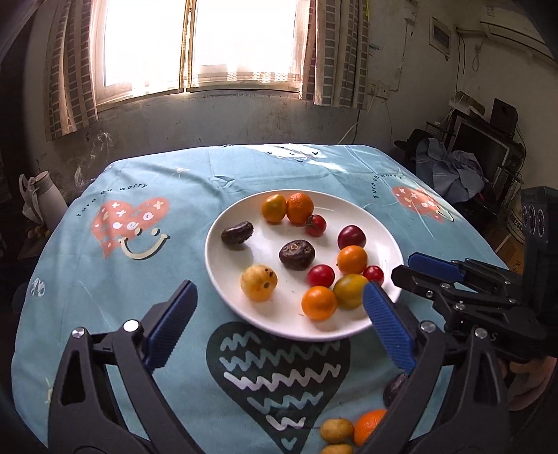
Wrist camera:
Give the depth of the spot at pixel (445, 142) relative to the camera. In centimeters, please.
It's 112.4 cm away.
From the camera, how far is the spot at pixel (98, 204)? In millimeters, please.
Its depth is about 306 mm.
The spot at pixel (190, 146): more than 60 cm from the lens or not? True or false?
True
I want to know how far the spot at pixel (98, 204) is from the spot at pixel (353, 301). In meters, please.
approx 0.454 m
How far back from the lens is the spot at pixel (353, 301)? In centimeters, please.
It's 20.3 cm away.
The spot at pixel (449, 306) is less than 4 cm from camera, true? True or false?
False
